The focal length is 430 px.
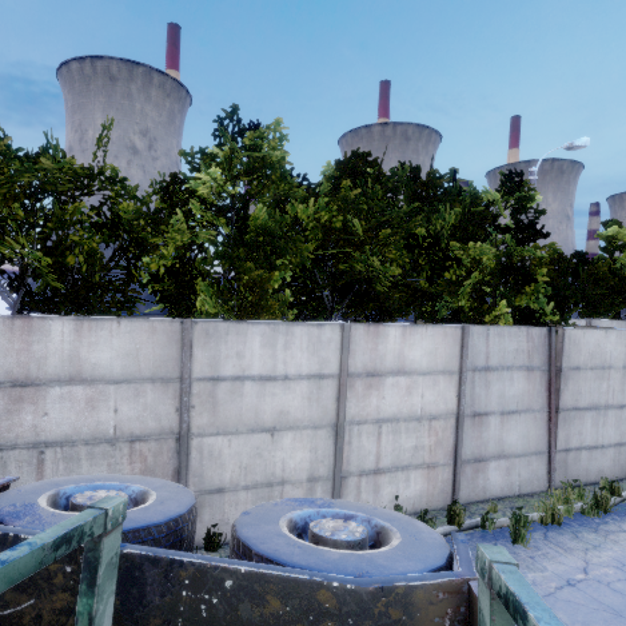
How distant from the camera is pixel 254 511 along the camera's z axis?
2.72 meters

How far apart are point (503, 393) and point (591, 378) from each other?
101 inches

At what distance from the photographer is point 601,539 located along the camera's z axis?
320 inches

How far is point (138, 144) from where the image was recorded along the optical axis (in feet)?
245

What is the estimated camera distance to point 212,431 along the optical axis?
6.78m

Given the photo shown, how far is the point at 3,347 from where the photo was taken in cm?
556

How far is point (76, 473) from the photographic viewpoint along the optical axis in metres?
6.01

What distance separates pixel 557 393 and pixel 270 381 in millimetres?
6971

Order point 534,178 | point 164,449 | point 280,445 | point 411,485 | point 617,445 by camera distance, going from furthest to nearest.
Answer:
point 534,178 → point 617,445 → point 411,485 → point 280,445 → point 164,449

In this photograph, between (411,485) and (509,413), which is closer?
(411,485)

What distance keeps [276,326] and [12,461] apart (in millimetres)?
4276

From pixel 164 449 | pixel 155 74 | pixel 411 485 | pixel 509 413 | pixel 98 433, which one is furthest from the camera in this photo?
pixel 155 74

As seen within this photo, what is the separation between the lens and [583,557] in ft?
24.7

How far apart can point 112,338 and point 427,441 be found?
243 inches

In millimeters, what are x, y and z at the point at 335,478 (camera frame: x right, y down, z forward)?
(385, 2983, 7713)

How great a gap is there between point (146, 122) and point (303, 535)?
8638cm

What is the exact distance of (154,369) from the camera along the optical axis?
252 inches

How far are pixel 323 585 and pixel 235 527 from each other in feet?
2.67

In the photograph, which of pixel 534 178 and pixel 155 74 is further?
pixel 155 74

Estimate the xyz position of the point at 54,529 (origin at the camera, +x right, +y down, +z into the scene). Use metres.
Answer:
(-0.84, 0.70, 1.31)

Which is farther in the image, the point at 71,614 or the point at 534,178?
the point at 534,178

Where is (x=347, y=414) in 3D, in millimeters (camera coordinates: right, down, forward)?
(607, 1852, 7832)

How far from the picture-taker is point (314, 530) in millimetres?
2506
